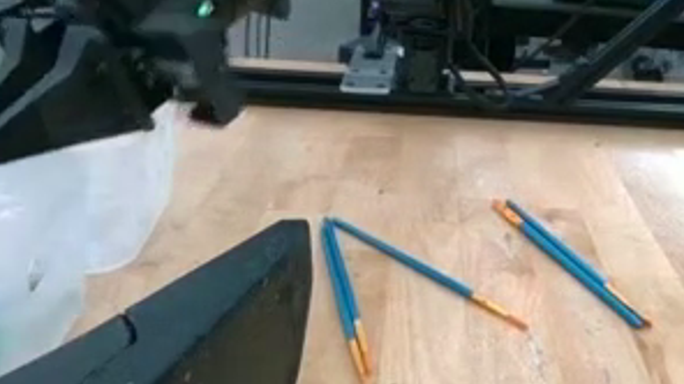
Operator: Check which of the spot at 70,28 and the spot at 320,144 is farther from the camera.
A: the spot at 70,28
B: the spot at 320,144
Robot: B: the spot at 320,144
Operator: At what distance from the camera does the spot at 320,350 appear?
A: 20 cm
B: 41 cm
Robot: B: 41 cm
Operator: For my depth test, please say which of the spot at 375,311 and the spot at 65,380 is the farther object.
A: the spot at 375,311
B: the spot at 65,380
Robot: A: the spot at 375,311
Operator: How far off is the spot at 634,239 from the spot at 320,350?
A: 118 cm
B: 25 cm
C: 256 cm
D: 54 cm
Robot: B: 25 cm
